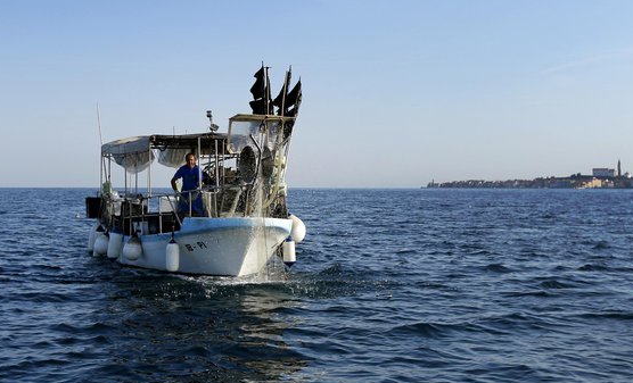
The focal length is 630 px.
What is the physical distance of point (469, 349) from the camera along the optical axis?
35.9ft

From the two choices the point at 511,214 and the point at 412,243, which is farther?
the point at 511,214

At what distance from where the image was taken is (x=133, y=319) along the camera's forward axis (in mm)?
13129

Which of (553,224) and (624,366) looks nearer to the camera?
(624,366)

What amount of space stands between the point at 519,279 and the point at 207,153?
10.4 metres

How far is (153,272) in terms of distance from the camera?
18.8 m

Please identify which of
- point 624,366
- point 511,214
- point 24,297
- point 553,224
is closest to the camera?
point 624,366

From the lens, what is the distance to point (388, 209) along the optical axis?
3003 inches

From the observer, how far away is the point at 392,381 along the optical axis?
915cm

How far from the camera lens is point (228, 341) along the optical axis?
11.4 metres

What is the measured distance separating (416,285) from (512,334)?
5.66 metres

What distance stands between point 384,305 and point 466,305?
1.95 meters

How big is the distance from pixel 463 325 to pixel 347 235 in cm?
2252

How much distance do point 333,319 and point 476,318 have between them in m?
3.03

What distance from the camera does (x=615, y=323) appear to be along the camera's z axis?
12.9 meters

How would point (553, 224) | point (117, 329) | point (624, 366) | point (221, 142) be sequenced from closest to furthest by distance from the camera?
point (624, 366) → point (117, 329) → point (221, 142) → point (553, 224)

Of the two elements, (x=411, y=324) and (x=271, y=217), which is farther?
(x=271, y=217)

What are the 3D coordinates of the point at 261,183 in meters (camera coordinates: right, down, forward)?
(-1.41, -0.20, 16.18)

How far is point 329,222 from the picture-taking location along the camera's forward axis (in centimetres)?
4923

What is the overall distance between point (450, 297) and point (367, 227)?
86.8 feet

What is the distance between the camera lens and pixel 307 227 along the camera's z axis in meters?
42.8

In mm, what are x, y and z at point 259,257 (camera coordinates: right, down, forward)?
(-1537, 1766, 16894)

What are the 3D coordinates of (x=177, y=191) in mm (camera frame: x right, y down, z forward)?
(-3909, 1, 17730)
